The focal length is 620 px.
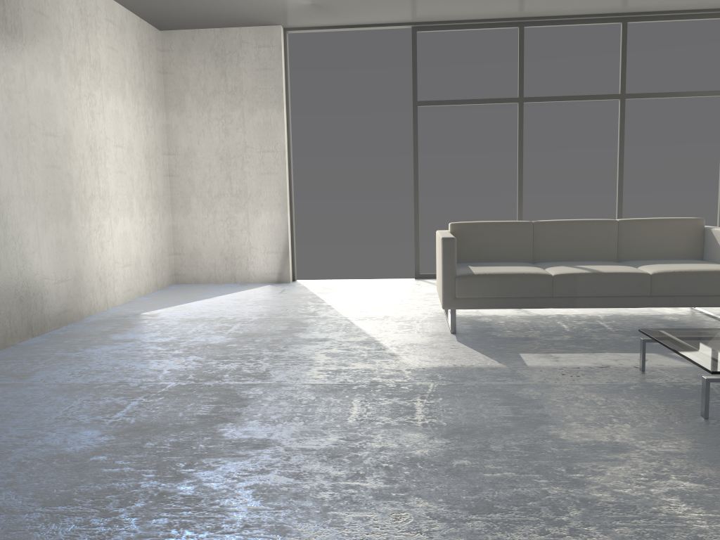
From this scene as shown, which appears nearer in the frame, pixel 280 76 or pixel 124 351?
pixel 124 351

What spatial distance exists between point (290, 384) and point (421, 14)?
416 centimetres

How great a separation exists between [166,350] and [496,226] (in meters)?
2.30

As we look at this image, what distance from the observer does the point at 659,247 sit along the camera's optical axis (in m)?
4.23

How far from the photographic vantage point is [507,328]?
3.93 meters

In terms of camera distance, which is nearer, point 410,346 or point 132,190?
point 410,346

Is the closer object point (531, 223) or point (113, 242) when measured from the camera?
point (531, 223)

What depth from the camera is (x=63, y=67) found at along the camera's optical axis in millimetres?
4375

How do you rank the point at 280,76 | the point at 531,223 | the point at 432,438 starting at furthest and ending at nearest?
the point at 280,76, the point at 531,223, the point at 432,438

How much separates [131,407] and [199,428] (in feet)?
1.41

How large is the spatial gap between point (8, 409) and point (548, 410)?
2.21 metres

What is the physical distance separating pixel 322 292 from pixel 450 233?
5.98 ft

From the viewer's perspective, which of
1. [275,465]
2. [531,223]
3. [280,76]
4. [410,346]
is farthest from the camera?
[280,76]

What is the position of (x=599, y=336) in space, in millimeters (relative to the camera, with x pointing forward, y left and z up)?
(3665, -1407, -391)

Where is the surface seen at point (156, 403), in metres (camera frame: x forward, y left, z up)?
(2.64, 0.86, -0.56)

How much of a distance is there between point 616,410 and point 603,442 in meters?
0.36

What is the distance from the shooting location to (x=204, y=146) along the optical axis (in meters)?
6.19

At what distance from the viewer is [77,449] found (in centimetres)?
216

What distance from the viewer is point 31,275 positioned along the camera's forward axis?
13.0 feet

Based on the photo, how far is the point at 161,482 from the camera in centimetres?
189

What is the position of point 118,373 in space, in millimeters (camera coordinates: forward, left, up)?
(3120, 1208, -515)

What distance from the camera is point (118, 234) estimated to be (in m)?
5.16

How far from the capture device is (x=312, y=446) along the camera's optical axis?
215 cm
